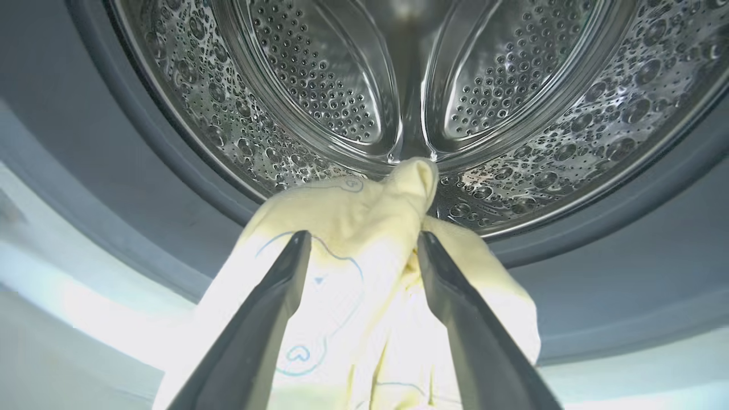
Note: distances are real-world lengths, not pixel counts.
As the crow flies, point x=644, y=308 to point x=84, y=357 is 28.4cm.
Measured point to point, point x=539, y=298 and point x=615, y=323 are 3.1cm apart.
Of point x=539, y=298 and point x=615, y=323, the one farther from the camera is point x=539, y=298.
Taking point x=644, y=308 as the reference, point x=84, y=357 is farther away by 5.5cm.
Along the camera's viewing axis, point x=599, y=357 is 10.9cm out.
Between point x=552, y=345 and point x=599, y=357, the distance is 1.7cm.
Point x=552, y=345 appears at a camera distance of 11.8cm.
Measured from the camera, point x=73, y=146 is 11.6cm away.
